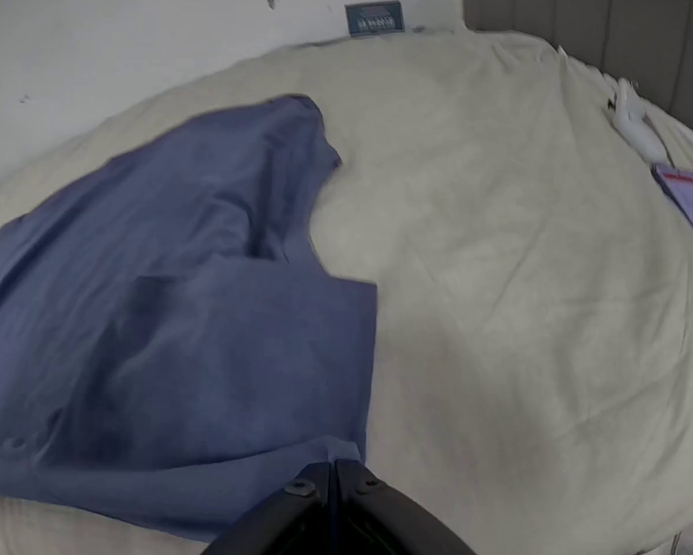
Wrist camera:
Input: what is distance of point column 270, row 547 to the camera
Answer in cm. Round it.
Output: Roughly 5 centimeters.
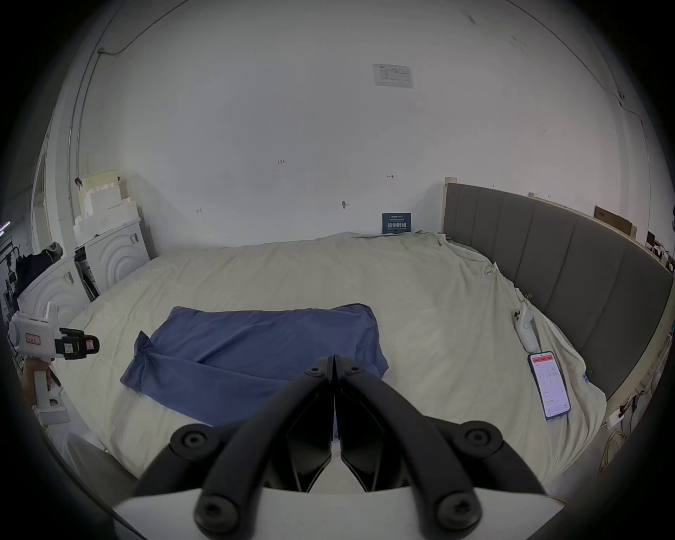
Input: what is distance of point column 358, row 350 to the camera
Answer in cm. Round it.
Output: Roughly 38 centimeters.
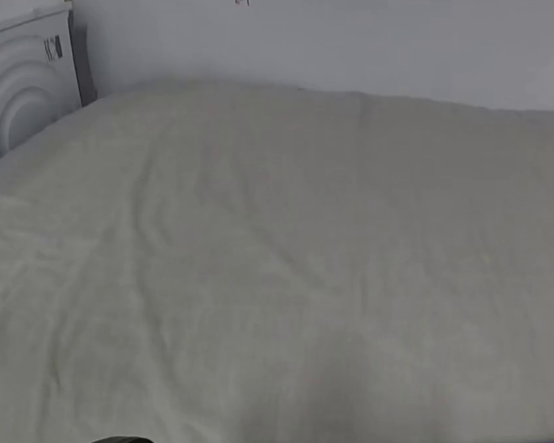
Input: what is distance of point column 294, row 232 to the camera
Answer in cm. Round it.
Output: Roughly 45 centimeters.
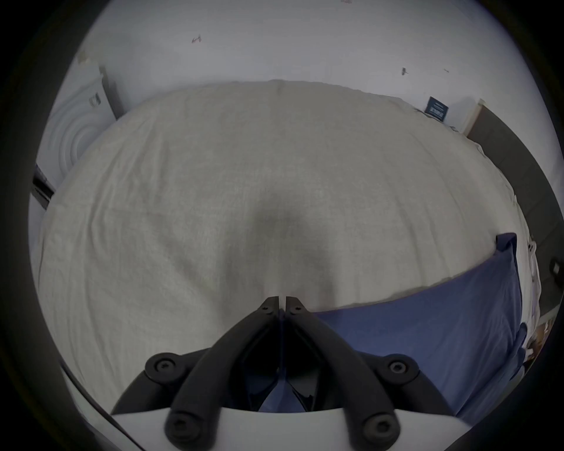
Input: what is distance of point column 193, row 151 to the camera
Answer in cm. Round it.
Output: Roughly 20 centimeters.
